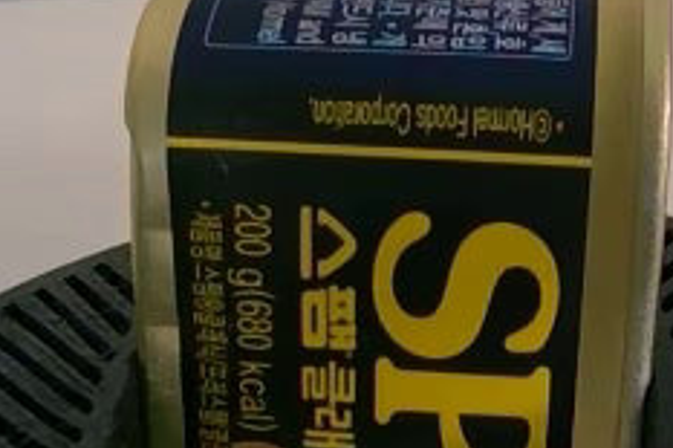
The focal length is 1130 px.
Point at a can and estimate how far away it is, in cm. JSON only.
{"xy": [402, 169], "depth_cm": 9.7}
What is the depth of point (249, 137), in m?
0.10
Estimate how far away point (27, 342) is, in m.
0.10
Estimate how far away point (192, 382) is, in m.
0.10
